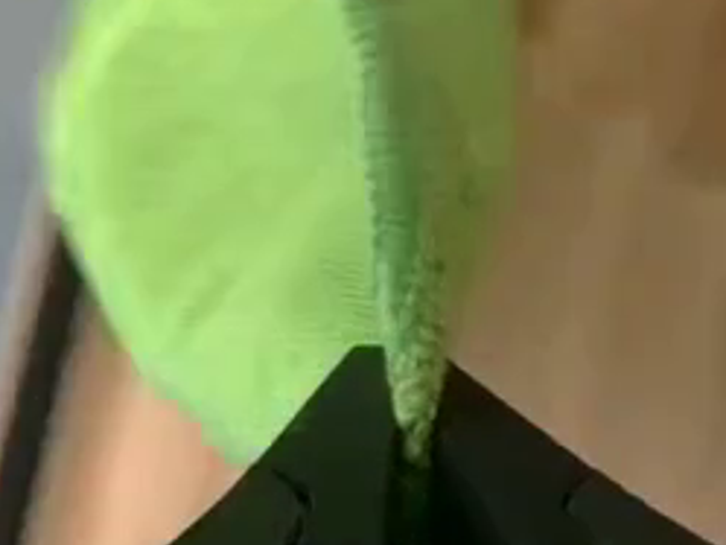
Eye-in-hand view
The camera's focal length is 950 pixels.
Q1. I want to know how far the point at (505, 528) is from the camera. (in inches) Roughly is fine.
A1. 3 inches.

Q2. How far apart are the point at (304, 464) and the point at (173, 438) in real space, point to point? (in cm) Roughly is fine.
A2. 38 centimetres.

